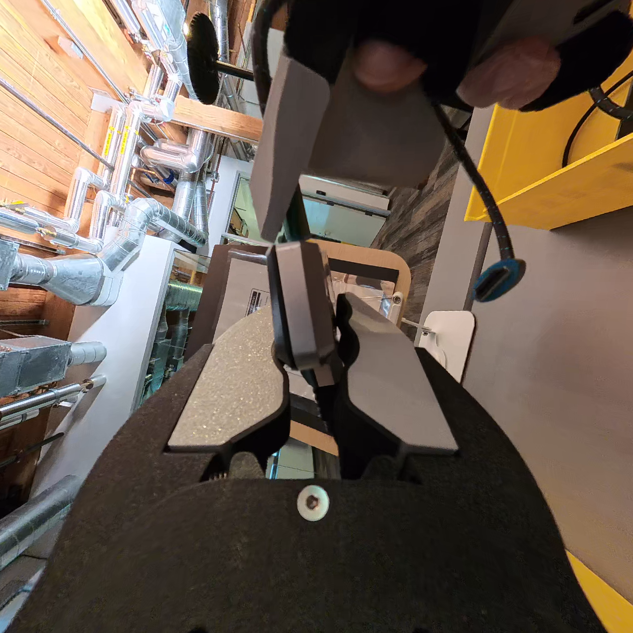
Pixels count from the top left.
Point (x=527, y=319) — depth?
0.33 m
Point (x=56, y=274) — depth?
2.01 m
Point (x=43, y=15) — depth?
1.89 m
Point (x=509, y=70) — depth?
0.09 m
